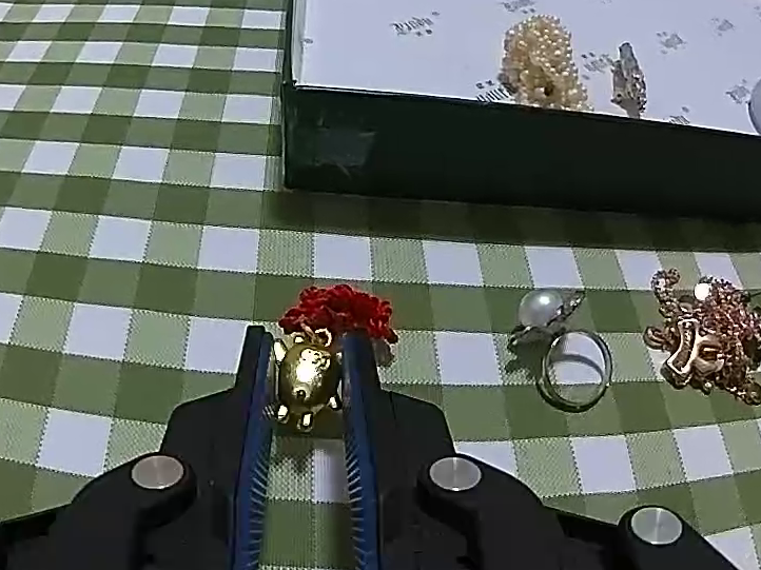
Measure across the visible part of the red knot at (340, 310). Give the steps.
Physical span ≈ 2.3 cm
Edge pixels: (294, 304), (391, 317)
Span in the image = sqrt((391 - 294)^2 + (317 - 304)^2) = 98 px
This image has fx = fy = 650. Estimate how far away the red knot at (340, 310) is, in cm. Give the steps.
Depth = focal length * physical span / span in the image = 650 * 2.3 / 98 = 15.3 cm
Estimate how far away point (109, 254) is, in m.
0.163
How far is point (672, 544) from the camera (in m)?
0.061
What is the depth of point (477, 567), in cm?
6.3
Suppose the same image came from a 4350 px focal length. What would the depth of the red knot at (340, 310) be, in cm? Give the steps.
Depth = focal length * physical span / span in the image = 4350 * 2.3 / 98 = 102.1 cm
